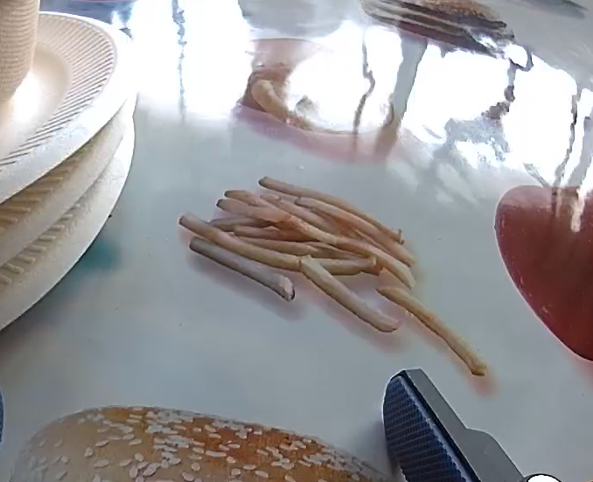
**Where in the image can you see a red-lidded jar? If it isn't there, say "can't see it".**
can't see it

**table visible? Reply YES or NO.**
YES

